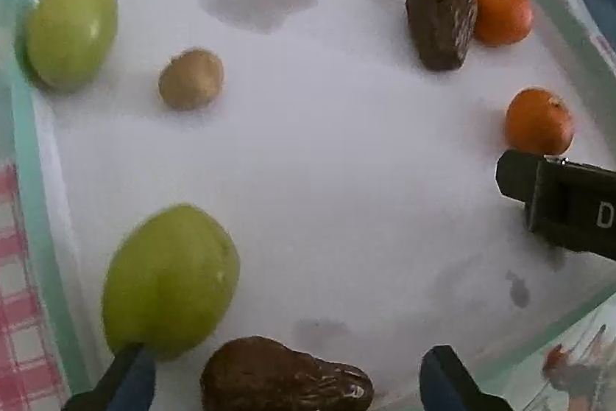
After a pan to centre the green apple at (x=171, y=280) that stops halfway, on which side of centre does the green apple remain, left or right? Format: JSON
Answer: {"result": "left"}
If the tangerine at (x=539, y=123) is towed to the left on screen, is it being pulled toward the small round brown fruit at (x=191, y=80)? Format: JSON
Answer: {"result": "yes"}
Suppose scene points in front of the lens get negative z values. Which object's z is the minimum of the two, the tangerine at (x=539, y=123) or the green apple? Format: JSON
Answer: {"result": "the tangerine"}
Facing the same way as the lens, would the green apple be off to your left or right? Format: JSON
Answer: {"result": "left"}
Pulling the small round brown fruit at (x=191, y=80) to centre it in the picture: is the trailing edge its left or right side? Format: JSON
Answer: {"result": "left"}
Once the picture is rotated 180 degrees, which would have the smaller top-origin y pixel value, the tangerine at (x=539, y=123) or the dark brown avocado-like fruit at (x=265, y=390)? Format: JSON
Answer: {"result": "the dark brown avocado-like fruit"}
